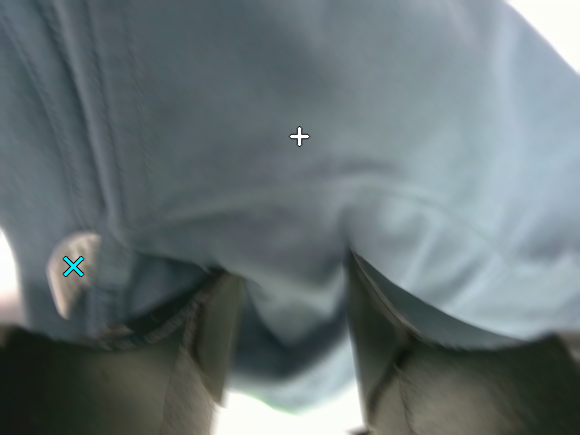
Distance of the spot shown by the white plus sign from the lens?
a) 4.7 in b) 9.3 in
a
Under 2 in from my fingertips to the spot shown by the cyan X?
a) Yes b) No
b
